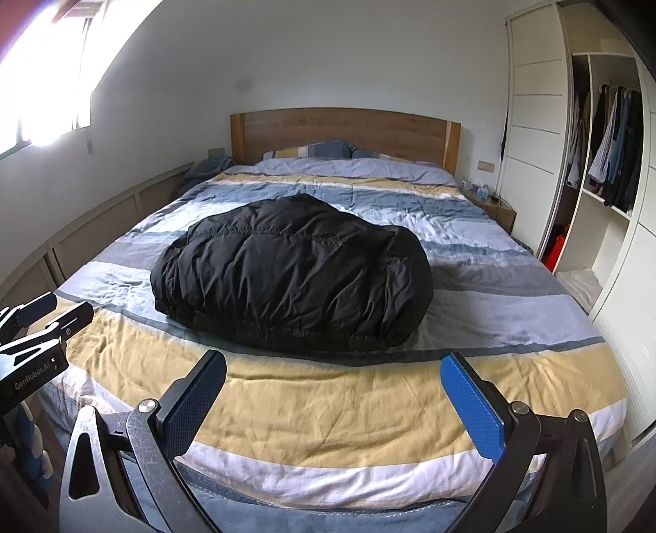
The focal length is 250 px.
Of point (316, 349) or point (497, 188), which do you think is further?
point (497, 188)

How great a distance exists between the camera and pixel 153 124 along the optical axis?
1.24 metres

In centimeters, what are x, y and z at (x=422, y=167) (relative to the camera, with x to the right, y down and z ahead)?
(62.4, -78.4, 156.7)

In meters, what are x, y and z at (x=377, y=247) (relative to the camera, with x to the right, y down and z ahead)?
(0.070, -0.050, 0.393)

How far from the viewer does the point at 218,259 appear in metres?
0.35

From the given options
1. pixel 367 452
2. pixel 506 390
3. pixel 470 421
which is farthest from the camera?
pixel 506 390

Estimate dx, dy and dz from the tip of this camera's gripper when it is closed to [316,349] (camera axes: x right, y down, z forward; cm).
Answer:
(-2.6, 6.6, 23.4)

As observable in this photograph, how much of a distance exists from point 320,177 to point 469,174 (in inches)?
53.96

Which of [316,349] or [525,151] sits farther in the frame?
[525,151]

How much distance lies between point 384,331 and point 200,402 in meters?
0.30

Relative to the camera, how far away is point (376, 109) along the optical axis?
1625 millimetres

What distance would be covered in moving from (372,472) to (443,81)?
2348 millimetres

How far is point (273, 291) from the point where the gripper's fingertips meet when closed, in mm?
221

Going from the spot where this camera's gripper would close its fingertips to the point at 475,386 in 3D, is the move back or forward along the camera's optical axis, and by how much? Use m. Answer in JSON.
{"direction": "back", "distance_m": 0.047}

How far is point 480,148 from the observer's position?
5.630 feet

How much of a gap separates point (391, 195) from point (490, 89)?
5.320ft

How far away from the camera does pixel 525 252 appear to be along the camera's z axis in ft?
2.40

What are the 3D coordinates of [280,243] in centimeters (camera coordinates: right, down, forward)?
(-7.9, -5.3, 36.6)

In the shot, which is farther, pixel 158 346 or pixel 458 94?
pixel 458 94

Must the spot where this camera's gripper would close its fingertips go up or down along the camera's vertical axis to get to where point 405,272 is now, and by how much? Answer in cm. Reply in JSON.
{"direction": "up", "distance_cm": 4.7}

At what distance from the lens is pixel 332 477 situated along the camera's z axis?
24.1 cm

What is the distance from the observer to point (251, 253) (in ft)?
1.16

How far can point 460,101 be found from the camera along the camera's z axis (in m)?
1.51

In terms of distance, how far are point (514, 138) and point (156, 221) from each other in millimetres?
2580

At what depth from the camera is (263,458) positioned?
0.25 meters

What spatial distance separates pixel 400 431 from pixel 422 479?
79mm

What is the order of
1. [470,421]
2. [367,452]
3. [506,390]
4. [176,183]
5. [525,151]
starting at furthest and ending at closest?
[176,183], [525,151], [506,390], [367,452], [470,421]
